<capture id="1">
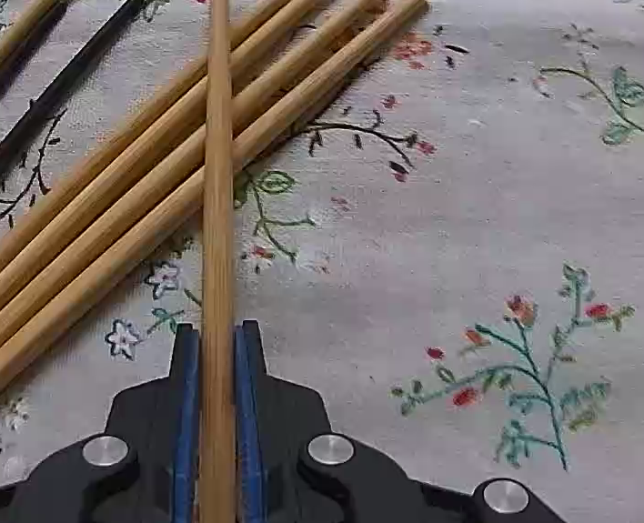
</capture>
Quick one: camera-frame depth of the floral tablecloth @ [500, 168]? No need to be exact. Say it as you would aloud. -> Five inches
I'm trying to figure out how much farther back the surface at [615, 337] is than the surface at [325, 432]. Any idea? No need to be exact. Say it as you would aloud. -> One inch
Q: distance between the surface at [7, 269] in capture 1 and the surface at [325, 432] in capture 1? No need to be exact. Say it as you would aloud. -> Four inches
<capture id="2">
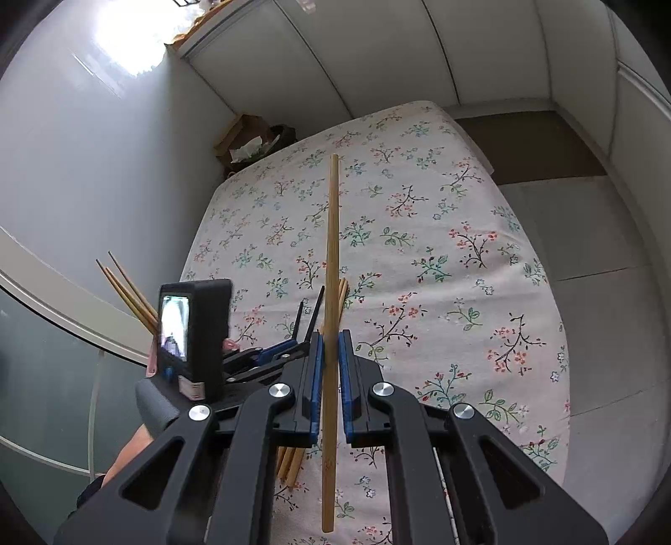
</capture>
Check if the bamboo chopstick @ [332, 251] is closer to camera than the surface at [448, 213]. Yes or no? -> Yes
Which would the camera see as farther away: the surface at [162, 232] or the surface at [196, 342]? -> The surface at [162, 232]
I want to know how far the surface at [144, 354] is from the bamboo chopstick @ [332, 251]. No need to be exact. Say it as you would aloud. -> Nineteen inches
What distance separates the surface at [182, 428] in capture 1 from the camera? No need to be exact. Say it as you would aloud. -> Three inches
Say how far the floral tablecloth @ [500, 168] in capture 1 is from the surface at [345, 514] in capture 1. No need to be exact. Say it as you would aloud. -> Three inches
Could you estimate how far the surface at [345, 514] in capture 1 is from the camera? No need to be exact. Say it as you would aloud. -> Three inches
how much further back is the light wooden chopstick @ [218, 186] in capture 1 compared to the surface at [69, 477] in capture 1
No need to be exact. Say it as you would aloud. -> Two inches
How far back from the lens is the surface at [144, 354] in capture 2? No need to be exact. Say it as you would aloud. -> Fifteen inches
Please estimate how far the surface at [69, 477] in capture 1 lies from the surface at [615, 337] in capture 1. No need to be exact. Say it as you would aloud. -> Five inches
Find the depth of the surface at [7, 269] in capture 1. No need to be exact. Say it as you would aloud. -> Five inches
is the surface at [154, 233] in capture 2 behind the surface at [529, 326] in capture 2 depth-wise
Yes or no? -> Yes
